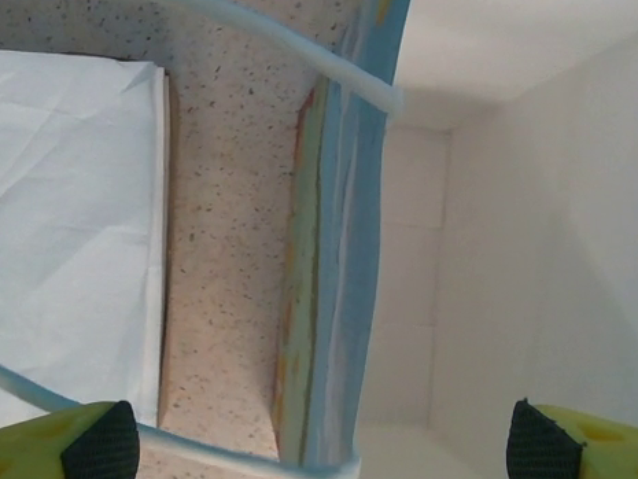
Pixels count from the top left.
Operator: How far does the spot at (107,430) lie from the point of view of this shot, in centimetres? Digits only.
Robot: 8.1
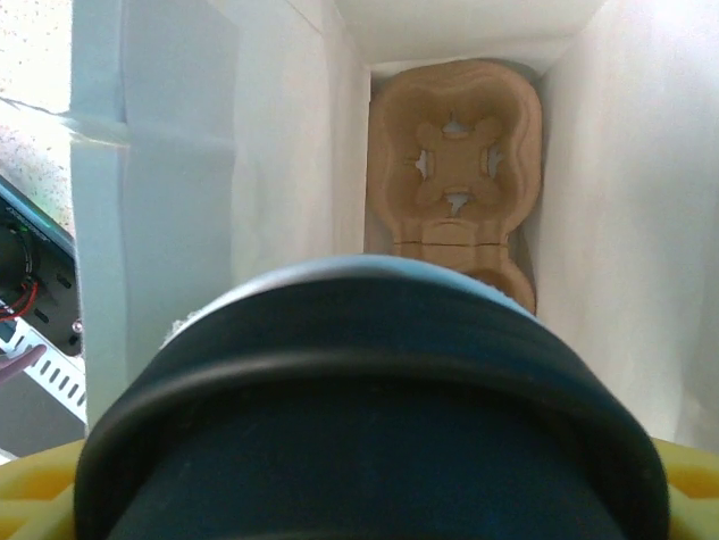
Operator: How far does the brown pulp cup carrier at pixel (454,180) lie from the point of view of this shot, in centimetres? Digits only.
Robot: 29.9
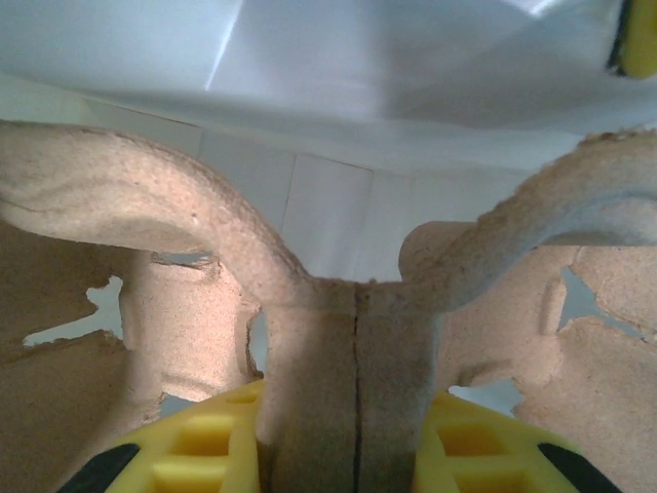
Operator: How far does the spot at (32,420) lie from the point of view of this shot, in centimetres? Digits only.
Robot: 9.4
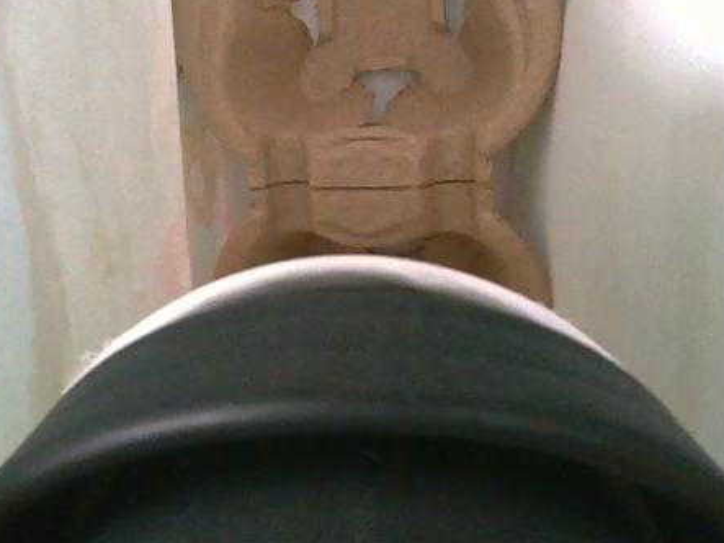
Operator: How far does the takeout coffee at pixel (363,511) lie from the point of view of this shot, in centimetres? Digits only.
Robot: 5.3
